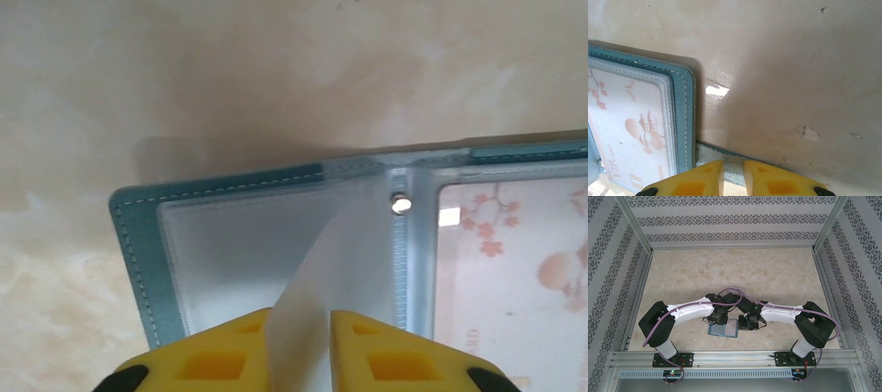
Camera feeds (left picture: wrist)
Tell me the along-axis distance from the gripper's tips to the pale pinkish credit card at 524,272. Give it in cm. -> 2.1 centimetres forward.
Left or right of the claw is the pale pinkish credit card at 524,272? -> I'm going with right.
